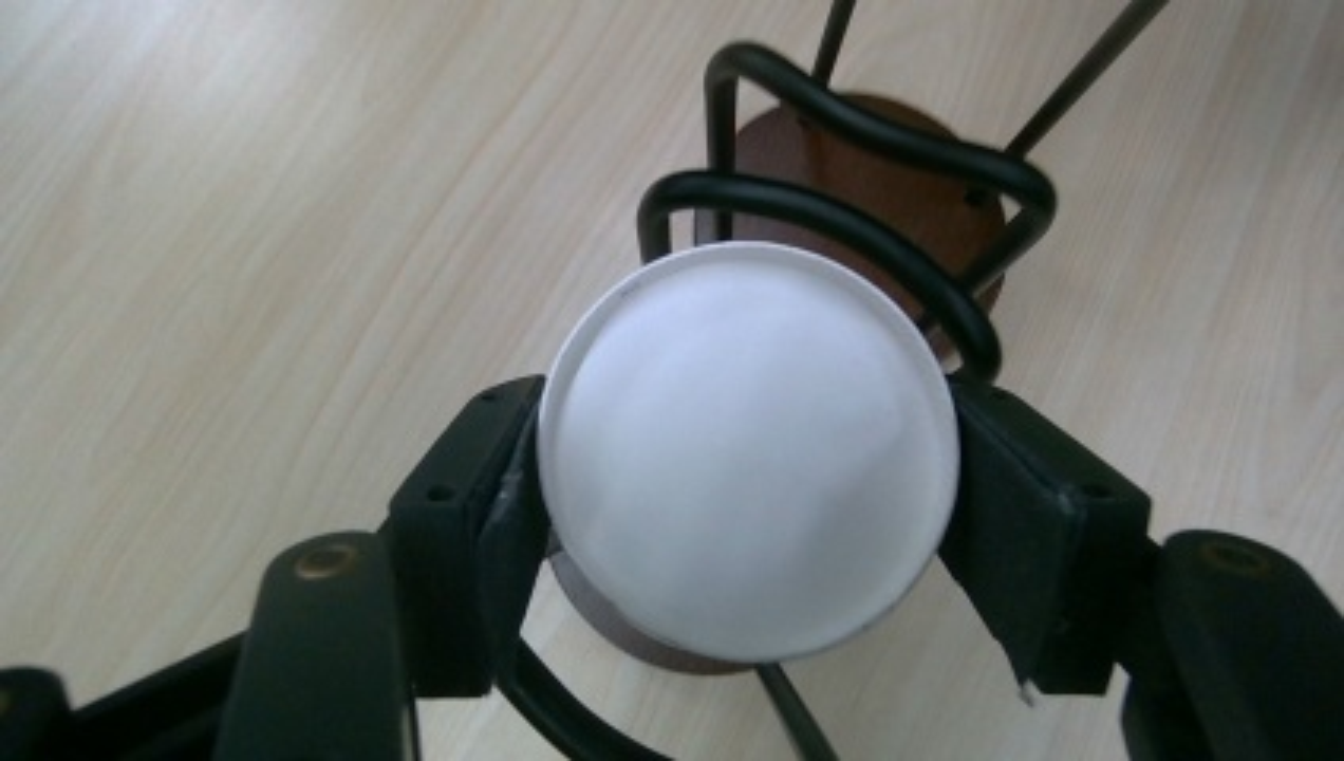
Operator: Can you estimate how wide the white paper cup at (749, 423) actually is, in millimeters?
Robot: 50 mm
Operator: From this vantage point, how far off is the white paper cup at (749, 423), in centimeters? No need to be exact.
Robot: 8 cm
